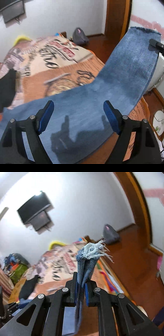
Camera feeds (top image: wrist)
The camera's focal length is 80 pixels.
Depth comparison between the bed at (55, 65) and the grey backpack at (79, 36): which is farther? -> the grey backpack
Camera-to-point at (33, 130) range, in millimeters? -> 46mm
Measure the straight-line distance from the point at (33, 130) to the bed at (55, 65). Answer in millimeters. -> 334mm
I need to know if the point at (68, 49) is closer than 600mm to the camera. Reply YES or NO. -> YES
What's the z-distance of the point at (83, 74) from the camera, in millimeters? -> 342mm
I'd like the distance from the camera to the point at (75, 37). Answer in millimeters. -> 1429mm
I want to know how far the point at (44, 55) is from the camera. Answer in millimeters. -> 369mm
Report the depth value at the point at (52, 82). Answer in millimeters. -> 293mm
